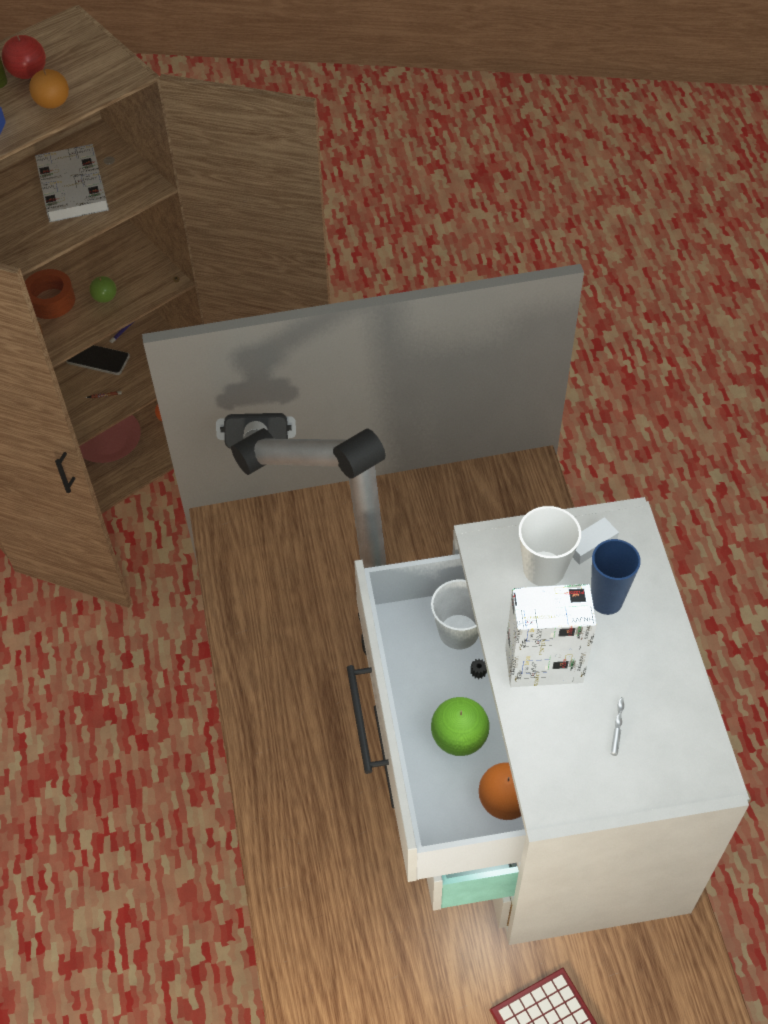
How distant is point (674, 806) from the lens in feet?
5.79

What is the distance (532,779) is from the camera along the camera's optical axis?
1.79 meters

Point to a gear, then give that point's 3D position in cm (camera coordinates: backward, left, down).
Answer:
(478, 668), at (-201.6, -14.0, 23.2)

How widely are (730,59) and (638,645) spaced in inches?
119.89

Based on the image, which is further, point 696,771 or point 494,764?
point 494,764

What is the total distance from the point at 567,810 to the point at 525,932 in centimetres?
39.0

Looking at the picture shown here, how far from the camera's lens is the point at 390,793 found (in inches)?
79.15

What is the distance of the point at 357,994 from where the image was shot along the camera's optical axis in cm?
206.5

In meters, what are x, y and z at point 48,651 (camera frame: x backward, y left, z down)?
(-3.285, 0.811, 0.337)

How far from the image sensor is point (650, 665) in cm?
188.2

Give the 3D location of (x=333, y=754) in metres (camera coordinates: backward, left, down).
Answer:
(-2.288, 0.085, 0.408)

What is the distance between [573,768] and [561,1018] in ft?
1.55

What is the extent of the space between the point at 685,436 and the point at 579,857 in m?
1.99

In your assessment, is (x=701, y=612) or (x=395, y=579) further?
(x=701, y=612)

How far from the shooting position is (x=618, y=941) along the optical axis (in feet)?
6.90

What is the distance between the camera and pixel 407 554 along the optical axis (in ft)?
8.23

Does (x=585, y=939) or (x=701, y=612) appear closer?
(x=585, y=939)

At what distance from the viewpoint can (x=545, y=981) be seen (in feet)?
6.75
